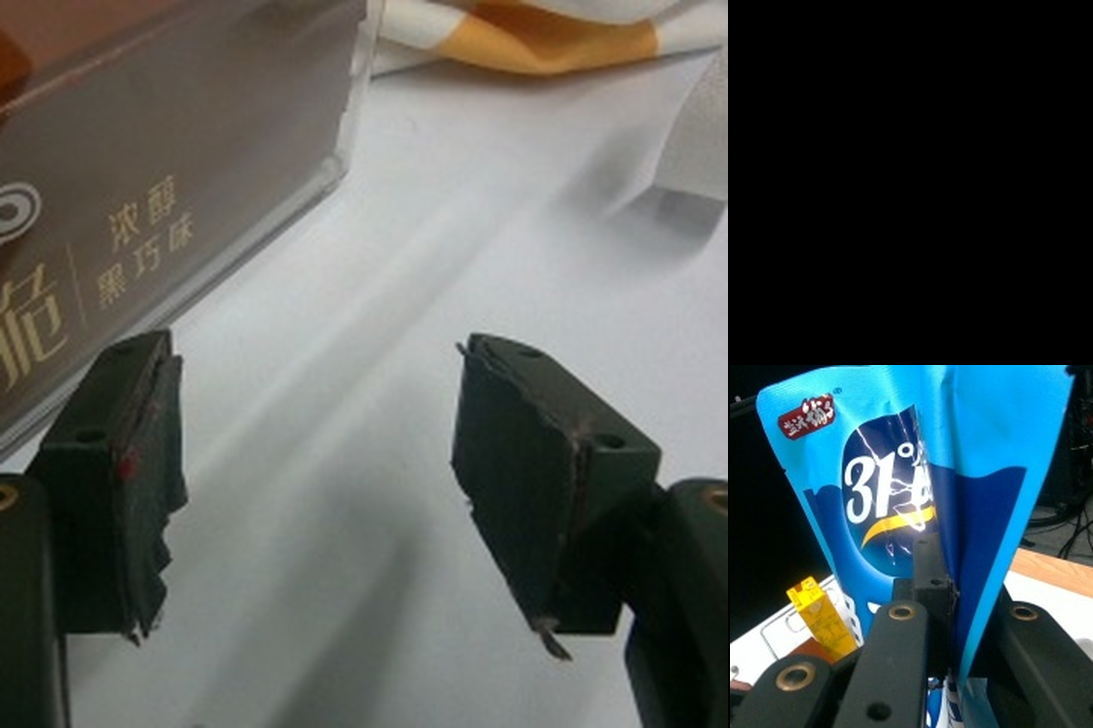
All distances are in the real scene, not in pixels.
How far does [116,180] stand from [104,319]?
0.090 ft

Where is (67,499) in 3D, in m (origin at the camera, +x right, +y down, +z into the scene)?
(-0.031, 0.014, 0.065)

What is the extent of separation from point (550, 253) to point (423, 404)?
6.0cm

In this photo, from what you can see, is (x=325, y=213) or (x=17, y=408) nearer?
(x=17, y=408)

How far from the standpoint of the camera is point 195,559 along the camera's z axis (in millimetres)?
111

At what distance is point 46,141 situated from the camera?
0.083 meters

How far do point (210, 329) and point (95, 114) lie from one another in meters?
0.059

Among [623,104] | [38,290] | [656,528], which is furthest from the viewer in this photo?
[623,104]

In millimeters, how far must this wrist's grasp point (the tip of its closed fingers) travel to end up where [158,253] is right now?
41

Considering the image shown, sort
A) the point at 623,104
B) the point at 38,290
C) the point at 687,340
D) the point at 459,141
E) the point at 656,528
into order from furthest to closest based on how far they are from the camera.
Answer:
the point at 623,104 > the point at 459,141 > the point at 687,340 > the point at 38,290 > the point at 656,528

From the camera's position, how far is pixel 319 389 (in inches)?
5.37

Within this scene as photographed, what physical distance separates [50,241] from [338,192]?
0.093 m

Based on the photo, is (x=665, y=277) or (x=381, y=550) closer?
(x=381, y=550)

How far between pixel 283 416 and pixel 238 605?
0.038 metres

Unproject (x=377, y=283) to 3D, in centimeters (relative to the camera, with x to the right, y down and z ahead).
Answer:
(0.3, -1.9, 15.7)

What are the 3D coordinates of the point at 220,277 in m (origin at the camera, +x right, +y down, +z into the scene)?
(-0.033, -0.019, 0.145)

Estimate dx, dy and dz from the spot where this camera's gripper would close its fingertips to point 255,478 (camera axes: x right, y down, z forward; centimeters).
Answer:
(-1.1, 1.4, 0.9)

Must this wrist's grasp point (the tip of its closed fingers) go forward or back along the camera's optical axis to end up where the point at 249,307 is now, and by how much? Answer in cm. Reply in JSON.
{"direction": "forward", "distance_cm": 3.1}

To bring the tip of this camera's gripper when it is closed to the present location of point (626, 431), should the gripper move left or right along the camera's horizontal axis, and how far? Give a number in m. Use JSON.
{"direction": "right", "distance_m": 0.036}

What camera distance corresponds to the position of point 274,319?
14.4 cm

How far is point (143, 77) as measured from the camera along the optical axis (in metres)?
0.093

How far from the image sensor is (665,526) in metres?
0.072

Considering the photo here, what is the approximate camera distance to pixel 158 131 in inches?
4.00

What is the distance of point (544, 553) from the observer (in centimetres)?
7.9

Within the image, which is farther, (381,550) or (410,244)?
(410,244)

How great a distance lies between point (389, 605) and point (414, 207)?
0.101 m

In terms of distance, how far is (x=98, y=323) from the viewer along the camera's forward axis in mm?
113
